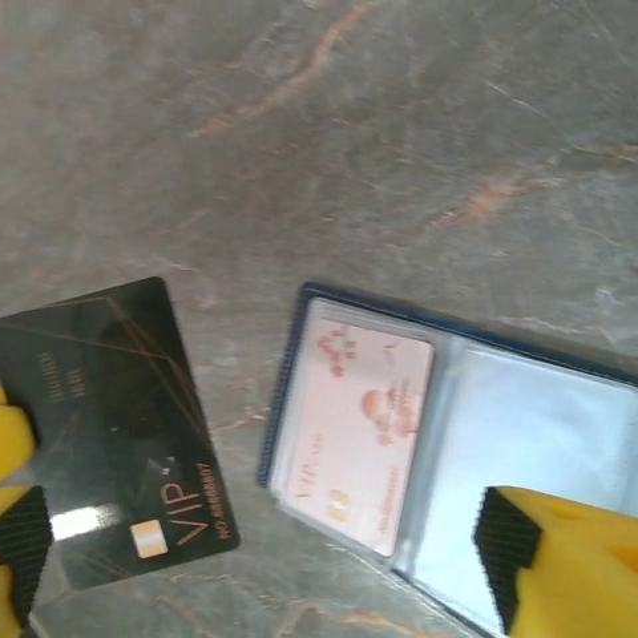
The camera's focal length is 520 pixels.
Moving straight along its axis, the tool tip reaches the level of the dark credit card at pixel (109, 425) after 0.05 m.
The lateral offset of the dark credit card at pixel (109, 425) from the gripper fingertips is 0.04 m left.
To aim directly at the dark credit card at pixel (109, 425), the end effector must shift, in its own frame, down.
